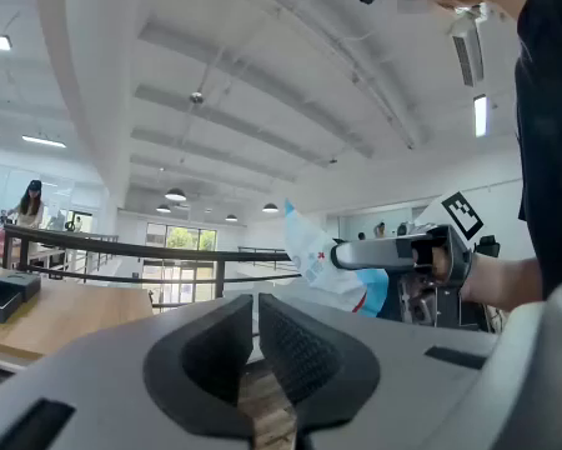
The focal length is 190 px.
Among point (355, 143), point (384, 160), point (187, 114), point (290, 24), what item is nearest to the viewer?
point (290, 24)

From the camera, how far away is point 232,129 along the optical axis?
12.437 feet

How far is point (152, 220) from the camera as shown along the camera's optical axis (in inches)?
250.34

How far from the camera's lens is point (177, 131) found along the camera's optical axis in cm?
398.0

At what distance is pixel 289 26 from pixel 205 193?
6420 mm

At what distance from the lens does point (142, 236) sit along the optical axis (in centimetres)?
615.5

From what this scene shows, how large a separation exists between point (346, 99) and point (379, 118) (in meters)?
0.98

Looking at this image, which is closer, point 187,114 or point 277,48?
point 277,48

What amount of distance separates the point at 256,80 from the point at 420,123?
11.982 feet

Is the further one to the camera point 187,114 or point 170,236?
point 170,236

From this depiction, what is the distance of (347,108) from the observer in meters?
3.26

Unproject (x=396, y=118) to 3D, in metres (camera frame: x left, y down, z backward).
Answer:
(-2.303, -1.971, -3.049)

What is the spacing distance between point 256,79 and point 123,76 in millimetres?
2109

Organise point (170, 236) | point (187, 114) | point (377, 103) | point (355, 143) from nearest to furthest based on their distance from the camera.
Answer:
point (377, 103)
point (187, 114)
point (355, 143)
point (170, 236)

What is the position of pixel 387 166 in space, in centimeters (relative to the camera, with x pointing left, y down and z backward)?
(-315.1, -160.1, -503.0)

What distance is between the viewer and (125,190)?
564.2 cm

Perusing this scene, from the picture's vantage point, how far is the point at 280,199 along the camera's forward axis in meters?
7.45

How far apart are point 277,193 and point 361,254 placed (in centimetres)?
741.5

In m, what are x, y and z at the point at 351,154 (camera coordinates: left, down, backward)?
(-2.098, -2.001, -5.140)

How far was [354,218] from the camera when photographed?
22.419 feet

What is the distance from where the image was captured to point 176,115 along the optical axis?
3.36 metres

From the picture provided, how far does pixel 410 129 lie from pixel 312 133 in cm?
223.6

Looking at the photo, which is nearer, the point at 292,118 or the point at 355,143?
the point at 292,118
